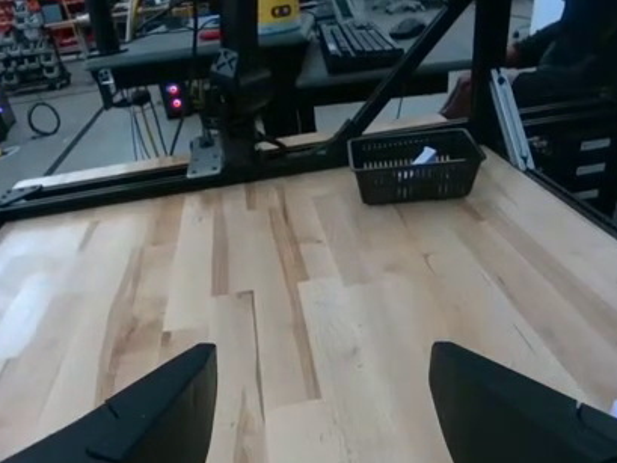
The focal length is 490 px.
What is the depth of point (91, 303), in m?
0.50
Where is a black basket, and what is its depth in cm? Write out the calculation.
Location: (395, 180)
Edges: (354, 172), (482, 161)
Size in the image = sqrt((482 - 354)**2 + (172 - 161)**2) = 128 px
Real size ~ 14.6 cm
Distance from the camera = focal length * real size / size in the image = 490 * 14.6 / 128 = 55.9 cm
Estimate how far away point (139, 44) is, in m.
1.07
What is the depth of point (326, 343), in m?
0.41
